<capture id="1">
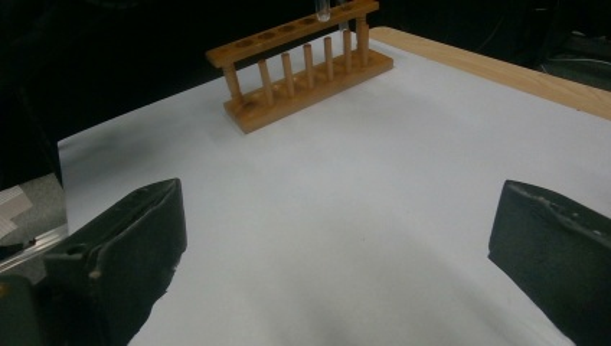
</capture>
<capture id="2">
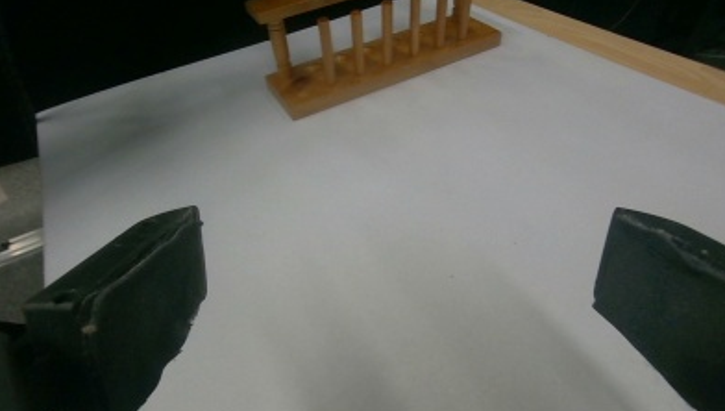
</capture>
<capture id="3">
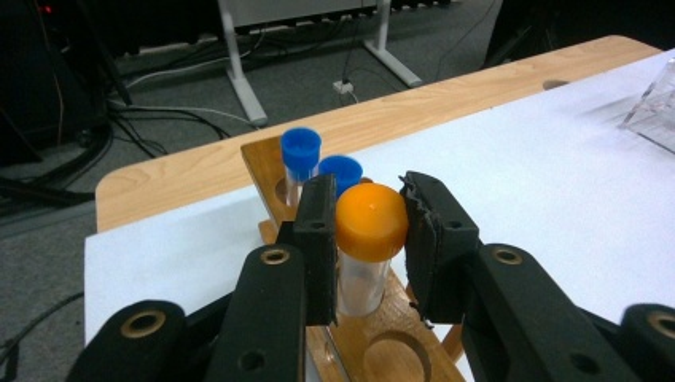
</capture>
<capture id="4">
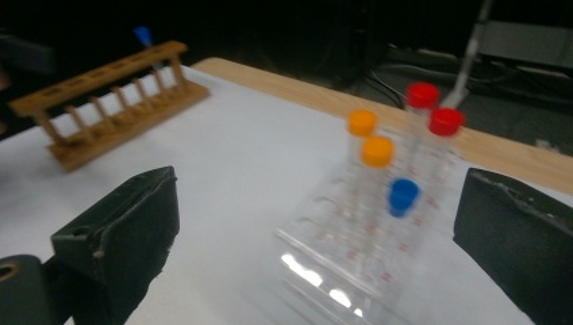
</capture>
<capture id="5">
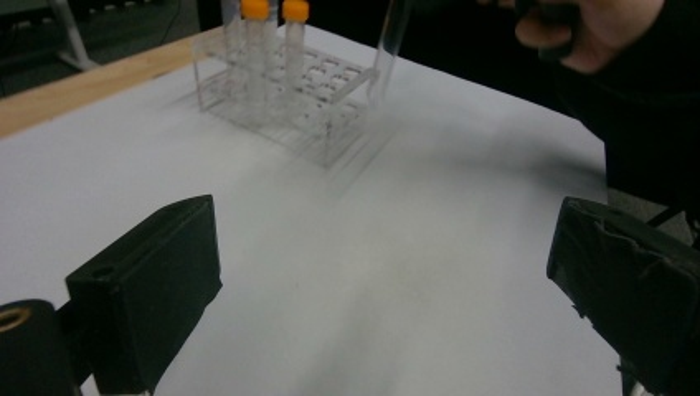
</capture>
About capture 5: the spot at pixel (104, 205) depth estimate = 0.27m
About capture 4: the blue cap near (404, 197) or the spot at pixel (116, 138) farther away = The spot at pixel (116, 138)
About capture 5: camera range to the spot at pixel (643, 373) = 0.07m
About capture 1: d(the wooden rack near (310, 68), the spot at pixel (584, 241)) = 0.36m
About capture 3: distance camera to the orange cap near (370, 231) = 0.09m
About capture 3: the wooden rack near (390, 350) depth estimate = 0.12m
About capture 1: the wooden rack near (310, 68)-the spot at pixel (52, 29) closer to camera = The spot at pixel (52, 29)
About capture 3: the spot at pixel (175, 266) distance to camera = 0.24m
